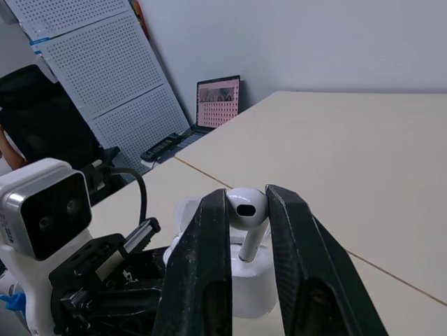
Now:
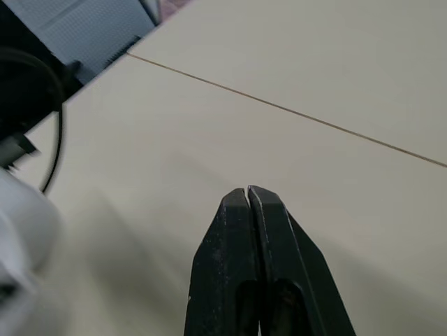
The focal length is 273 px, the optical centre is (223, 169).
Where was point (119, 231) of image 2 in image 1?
out of view
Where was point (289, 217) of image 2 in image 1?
on the gripper
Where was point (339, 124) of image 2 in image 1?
[386, 266]
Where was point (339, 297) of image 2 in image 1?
on the gripper
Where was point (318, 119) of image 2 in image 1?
[365, 256]
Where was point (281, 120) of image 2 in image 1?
hidden
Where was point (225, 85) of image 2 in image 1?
hidden
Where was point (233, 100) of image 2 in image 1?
hidden
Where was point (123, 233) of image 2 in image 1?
out of view
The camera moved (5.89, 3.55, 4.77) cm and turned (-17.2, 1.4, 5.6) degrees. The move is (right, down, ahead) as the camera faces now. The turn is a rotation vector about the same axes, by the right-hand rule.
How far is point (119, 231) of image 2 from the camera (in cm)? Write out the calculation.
Same point in image 1: out of view, so can't triangulate
Depth ~ 26.6 cm
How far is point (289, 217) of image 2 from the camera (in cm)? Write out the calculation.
Same point in image 1: it moves with the camera, so can't triangulate
Depth ~ 7.3 cm
